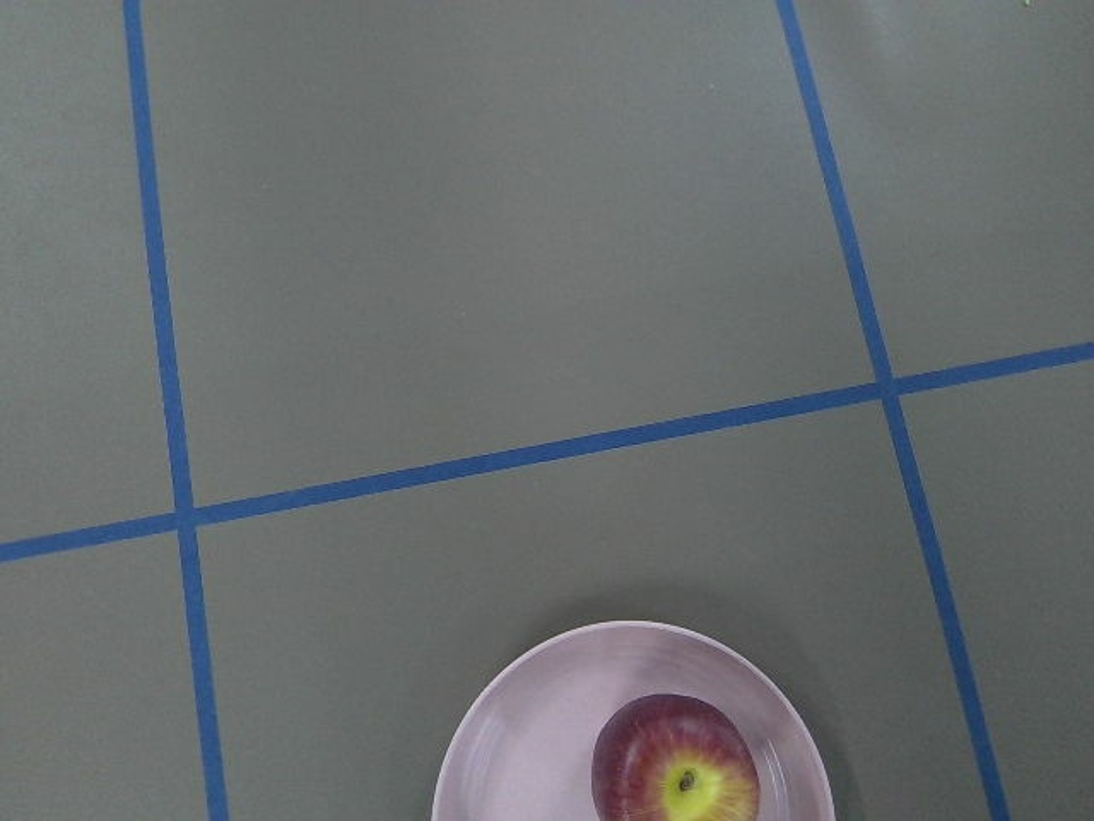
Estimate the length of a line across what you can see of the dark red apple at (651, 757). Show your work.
Physical span ≈ 7.2 cm
Edges: (594, 757), (751, 757)
Apparent span = 751 − 594 = 157 px
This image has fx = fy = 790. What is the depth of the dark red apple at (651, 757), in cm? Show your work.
Depth = focal length × physical span / apparent span = 790 × 7.2 / 157 = 36.2 cm
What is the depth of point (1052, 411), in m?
0.458
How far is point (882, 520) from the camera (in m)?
0.446
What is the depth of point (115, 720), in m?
0.419
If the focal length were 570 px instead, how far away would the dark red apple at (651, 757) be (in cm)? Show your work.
Depth = focal length × physical span / apparent span = 570 × 7.2 / 157 = 26.1 cm
